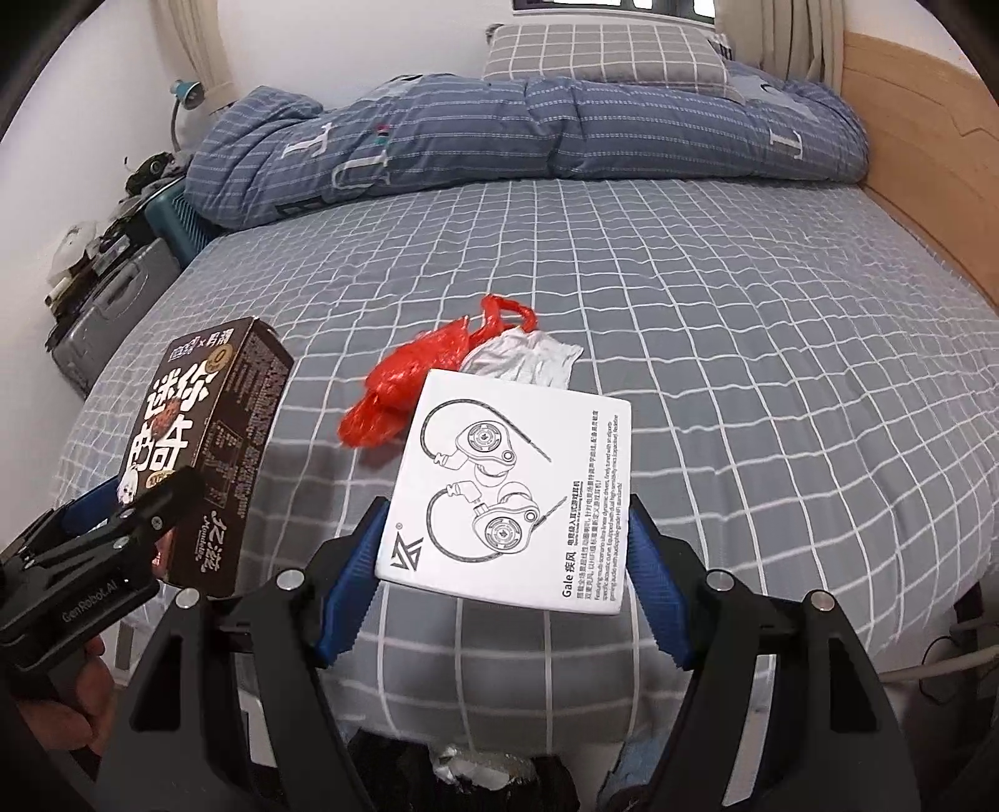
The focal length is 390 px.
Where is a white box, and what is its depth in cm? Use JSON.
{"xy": [515, 478], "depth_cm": 10.9}
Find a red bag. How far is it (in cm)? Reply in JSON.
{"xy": [393, 385], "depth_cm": 25.9}
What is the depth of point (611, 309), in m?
0.367
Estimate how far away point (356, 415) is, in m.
0.251
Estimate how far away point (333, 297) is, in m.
0.456
